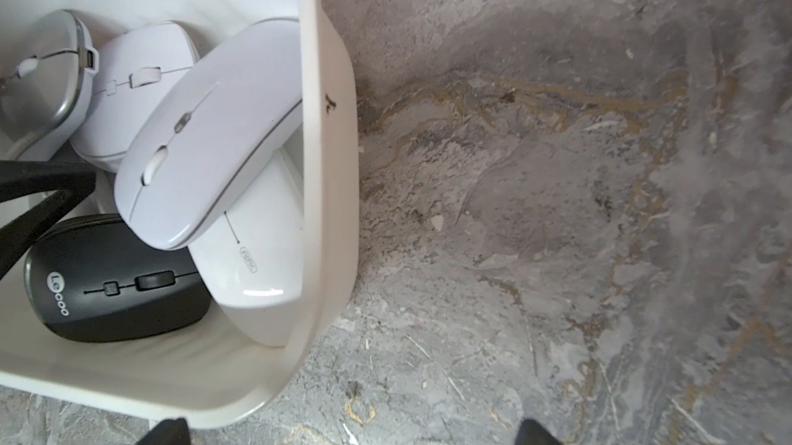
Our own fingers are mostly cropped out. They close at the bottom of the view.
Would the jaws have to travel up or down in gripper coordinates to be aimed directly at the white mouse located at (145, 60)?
up
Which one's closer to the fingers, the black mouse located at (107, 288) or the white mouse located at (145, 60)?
the black mouse
